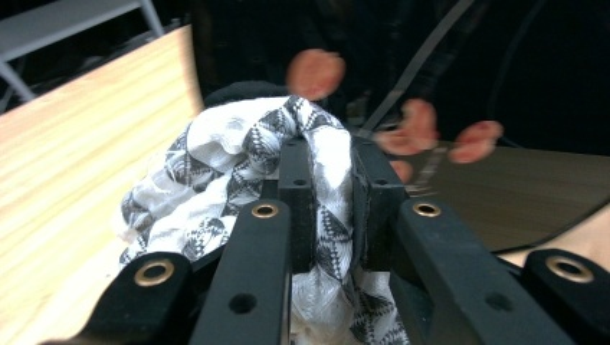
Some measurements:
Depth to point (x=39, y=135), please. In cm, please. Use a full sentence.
The distance from the camera to point (x=39, y=135) is 28.7 cm.

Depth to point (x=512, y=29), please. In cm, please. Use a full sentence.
The distance from the camera to point (x=512, y=29) is 9.7 cm.

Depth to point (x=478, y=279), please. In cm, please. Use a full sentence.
The distance from the camera to point (x=478, y=279) is 5.2 cm.

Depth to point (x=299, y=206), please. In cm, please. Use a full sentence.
The distance from the camera to point (x=299, y=206) is 7.5 cm.

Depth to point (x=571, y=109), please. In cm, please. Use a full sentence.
The distance from the camera to point (x=571, y=109) is 10.8 cm.

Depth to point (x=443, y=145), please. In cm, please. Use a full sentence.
The distance from the camera to point (x=443, y=145) is 12.0 cm.

